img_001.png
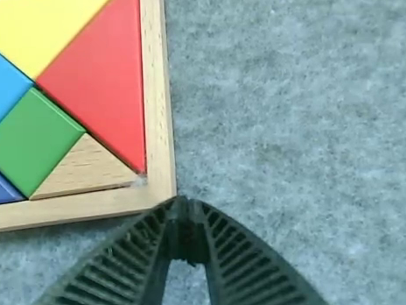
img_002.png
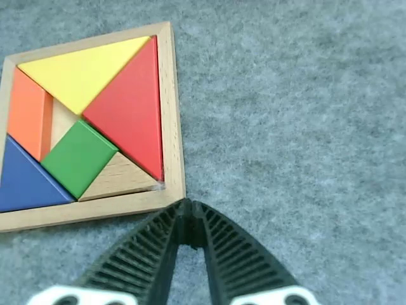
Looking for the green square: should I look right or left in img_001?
left
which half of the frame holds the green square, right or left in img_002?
left
